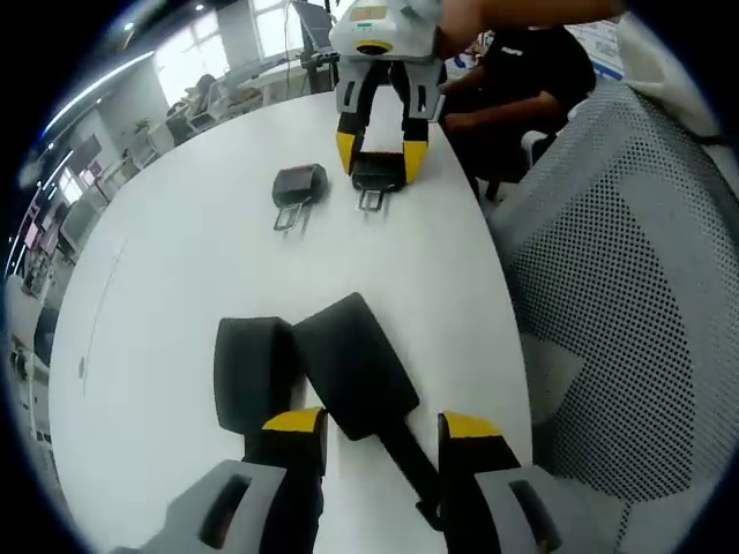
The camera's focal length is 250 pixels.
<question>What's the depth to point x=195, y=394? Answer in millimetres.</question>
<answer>about 140 mm</answer>
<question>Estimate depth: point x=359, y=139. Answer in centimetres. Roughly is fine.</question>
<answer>about 21 cm</answer>
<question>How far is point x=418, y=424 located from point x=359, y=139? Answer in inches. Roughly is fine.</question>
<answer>about 10 in</answer>
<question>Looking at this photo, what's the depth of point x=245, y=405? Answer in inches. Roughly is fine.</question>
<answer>about 5 in</answer>
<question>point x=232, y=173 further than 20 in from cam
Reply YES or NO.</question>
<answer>NO</answer>
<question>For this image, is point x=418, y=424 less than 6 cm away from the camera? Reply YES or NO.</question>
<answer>NO</answer>
